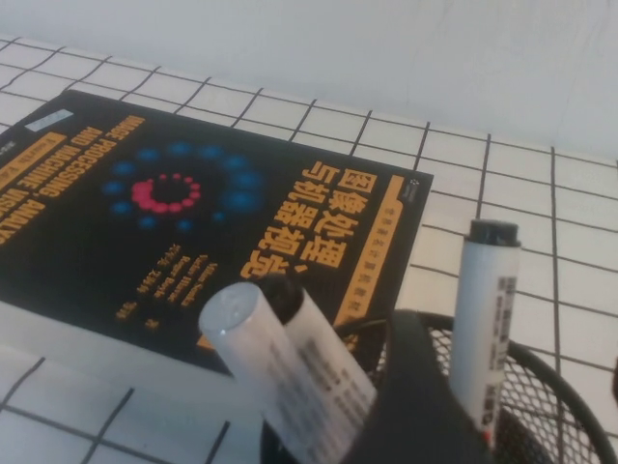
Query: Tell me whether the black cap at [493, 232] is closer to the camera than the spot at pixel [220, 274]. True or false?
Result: true
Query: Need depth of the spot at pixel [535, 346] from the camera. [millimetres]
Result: It's roughly 86 mm from the lens.
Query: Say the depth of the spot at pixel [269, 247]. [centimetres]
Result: The camera is 30.8 cm from the spot at pixel [269, 247].
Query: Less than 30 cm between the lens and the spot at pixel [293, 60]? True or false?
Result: false
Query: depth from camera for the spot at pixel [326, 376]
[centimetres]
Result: That's 14.9 cm.
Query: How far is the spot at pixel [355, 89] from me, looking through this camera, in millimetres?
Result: About 482 mm.
